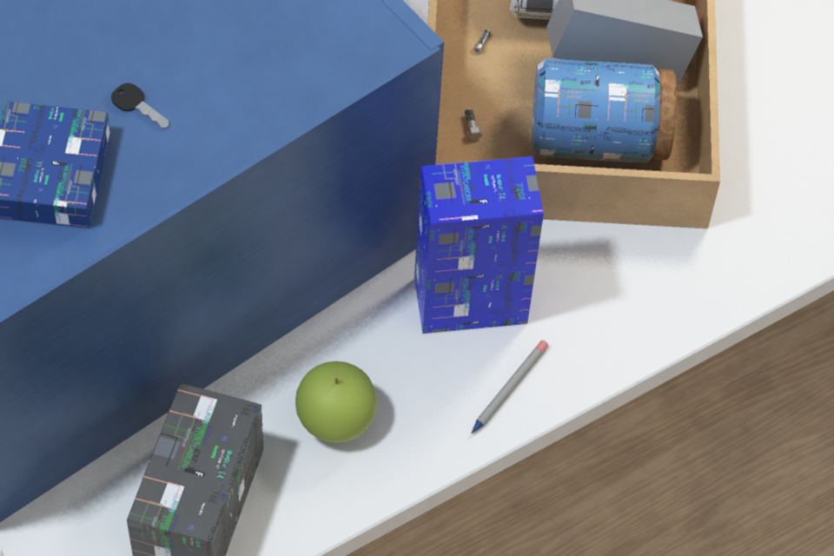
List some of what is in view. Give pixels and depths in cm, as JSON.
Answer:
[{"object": "jar", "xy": [603, 111], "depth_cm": 199.8}]

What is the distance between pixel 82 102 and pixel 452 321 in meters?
0.395

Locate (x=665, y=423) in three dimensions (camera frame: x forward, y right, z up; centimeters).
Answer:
(275.1, 30.0, -17.6)

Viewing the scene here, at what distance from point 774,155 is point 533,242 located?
32.7cm

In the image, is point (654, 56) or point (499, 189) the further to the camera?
point (654, 56)

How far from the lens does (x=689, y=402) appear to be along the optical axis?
276.7 cm

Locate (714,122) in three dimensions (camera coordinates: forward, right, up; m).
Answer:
(2.005, 0.262, 0.136)

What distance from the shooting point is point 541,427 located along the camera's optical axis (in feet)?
6.310

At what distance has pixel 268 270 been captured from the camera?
6.090 ft

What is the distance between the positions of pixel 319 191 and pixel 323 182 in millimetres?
11

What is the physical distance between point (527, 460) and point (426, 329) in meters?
0.785

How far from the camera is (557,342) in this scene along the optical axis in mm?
1968

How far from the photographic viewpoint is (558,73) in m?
2.008

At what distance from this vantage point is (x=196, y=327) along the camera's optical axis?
1844mm

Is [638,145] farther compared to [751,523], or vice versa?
[751,523]

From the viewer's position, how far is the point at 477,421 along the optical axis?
191.6 centimetres

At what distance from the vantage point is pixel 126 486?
1881 millimetres

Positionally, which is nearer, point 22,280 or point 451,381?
point 22,280
